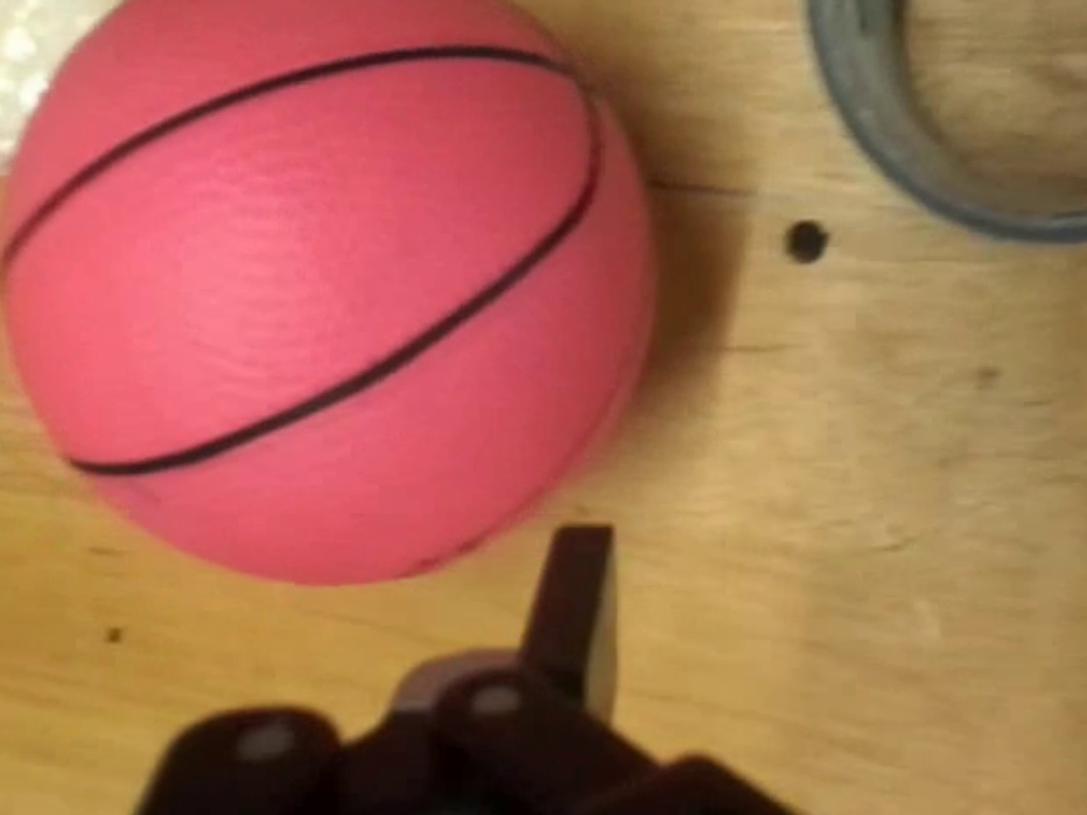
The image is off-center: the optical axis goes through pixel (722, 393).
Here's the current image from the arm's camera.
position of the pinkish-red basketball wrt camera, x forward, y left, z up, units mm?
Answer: (195, 59, 23)
